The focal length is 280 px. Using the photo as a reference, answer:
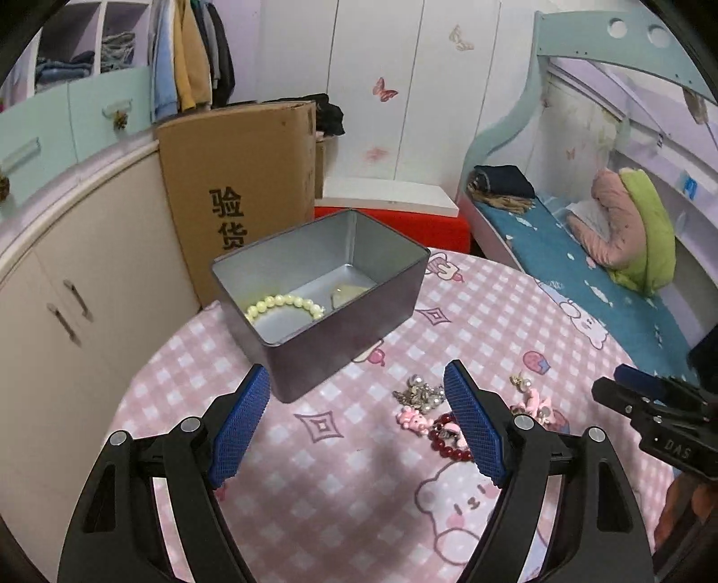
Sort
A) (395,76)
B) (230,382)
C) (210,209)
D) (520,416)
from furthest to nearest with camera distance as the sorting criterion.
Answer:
1. (395,76)
2. (210,209)
3. (230,382)
4. (520,416)

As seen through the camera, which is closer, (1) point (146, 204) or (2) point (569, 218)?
(1) point (146, 204)

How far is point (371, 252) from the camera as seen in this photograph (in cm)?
26.3

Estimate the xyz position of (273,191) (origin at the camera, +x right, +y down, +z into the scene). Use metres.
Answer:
(-0.226, -0.301, 0.718)

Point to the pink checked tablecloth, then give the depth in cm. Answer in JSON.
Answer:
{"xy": [359, 493], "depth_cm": 13.8}

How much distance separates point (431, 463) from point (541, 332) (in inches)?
7.39

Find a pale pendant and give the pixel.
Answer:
(348, 294)

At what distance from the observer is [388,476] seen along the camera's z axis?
5.81 inches

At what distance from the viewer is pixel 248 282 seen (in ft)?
0.710

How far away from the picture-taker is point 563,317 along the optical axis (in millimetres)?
264

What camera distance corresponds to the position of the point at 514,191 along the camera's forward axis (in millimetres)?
1145

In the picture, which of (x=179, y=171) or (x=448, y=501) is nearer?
(x=448, y=501)

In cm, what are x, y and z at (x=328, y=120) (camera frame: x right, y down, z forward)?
(-10.7, -74.5, 99.0)

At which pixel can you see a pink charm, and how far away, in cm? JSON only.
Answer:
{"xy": [411, 419], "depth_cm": 17.3}

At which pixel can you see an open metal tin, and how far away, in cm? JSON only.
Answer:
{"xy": [359, 314], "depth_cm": 17.7}

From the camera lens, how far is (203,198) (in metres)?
0.711

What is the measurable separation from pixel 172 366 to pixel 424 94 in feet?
4.825

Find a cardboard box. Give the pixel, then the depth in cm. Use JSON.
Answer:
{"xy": [242, 189], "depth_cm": 70.1}

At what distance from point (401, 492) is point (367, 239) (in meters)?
0.213

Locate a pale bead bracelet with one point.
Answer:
[286, 301]

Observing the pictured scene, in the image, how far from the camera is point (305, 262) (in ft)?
0.823

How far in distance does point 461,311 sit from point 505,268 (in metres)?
0.122

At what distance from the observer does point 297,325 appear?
22.9 cm
